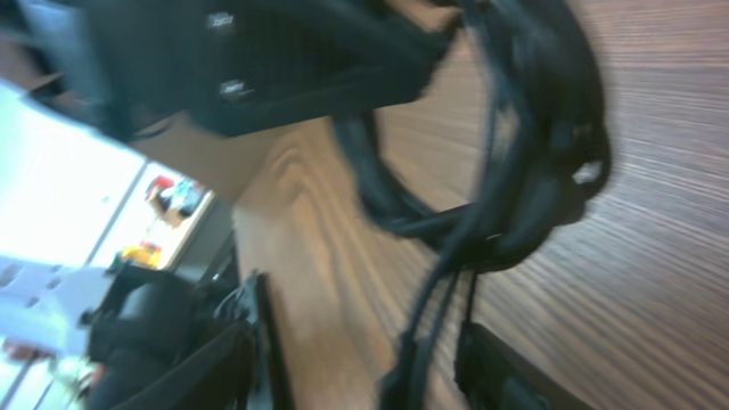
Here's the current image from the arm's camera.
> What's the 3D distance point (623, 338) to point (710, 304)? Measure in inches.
Around 1.3 in, point to point.
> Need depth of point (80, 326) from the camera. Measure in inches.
10.8 in.
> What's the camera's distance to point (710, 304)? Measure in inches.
It's about 5.7 in away.
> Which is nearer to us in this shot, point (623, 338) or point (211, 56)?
Point (211, 56) is nearer the lens.
